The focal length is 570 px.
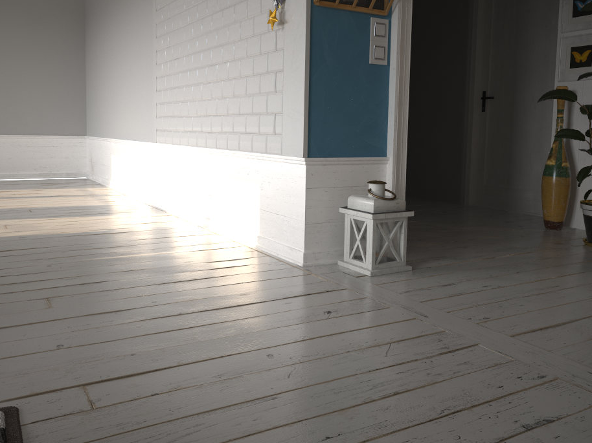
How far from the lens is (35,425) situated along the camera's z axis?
4.81 ft

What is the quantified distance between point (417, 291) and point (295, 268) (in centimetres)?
71

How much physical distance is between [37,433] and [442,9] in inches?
227

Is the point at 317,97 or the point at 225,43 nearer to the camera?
the point at 317,97

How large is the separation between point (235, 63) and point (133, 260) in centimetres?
145

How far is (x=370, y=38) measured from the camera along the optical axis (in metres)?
3.17

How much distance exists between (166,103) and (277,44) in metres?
2.02

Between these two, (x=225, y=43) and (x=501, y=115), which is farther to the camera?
(x=501, y=115)

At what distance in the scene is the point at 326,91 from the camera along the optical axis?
3081 mm

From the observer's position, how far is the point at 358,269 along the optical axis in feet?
9.99

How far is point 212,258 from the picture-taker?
3307mm

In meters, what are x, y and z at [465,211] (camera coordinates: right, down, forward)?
(1.62, -0.10, 5.49)

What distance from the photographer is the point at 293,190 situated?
3210mm

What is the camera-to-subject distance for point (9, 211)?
16.1 ft

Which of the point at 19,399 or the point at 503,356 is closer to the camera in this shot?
the point at 19,399

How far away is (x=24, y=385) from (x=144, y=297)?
891 mm

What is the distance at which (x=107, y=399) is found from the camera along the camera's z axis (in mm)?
1600

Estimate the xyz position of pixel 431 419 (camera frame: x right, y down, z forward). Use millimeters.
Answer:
(351, 513, 1529)

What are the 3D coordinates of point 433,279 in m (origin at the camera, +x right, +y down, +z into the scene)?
(0.70, 0.29, 2.95)

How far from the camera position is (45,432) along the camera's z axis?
1434 mm

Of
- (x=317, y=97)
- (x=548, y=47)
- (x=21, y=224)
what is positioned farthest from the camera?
(x=548, y=47)

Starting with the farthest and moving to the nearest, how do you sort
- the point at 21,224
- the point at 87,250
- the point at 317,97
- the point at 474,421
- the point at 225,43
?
the point at 21,224
the point at 225,43
the point at 87,250
the point at 317,97
the point at 474,421

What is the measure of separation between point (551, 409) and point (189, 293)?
61.2 inches
